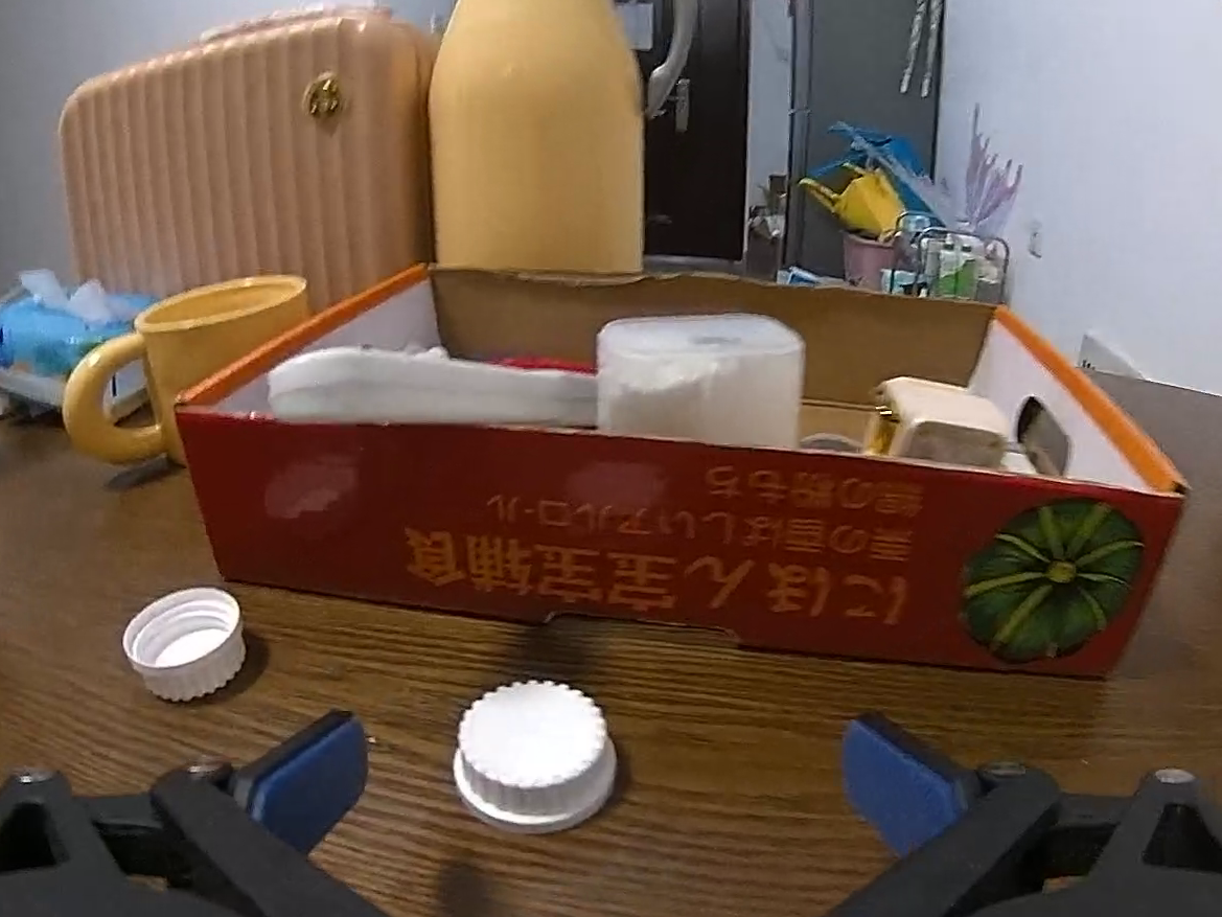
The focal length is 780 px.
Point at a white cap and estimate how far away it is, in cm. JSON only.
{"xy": [535, 756], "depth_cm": 18.0}
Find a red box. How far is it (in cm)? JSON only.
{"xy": [713, 557], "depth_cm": 22.1}
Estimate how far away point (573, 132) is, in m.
0.42
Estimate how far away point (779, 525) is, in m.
0.21
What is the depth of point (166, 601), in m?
0.23
